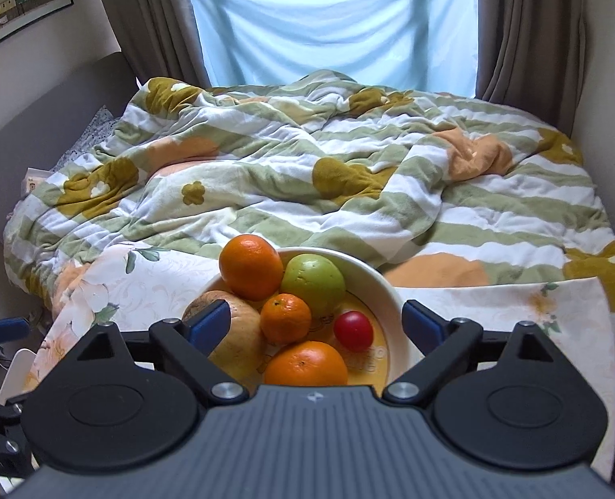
Input: Who's closer to the camera, the green apple at 314,283 or the wrinkled brown apple at 246,331?
Output: the wrinkled brown apple
Input: Give me the range from the camera to the red cherry tomato at 353,330. In cm, please.
Output: 22.1cm
Input: how far the small mandarin at 286,318 from the green apple at 314,283
In cm, please.
Output: 4.3cm
Input: What's the range from the camera to pixel 115,276? In cm, please.
Output: 33.3cm
Input: Is the small mandarin at 286,318 at less than 50cm from the camera? Yes or no?
Output: yes
Input: how far between the wrinkled brown apple at 246,331 and the cream bowl at 384,283
In cm, please.
Output: 11.5cm
Input: Which is nearer to us in this shot, the cream bowl at 384,283 or pixel 302,179?
Output: the cream bowl at 384,283
Input: What's the range from the camera to pixel 115,29? In cm, please.
Output: 96.7cm
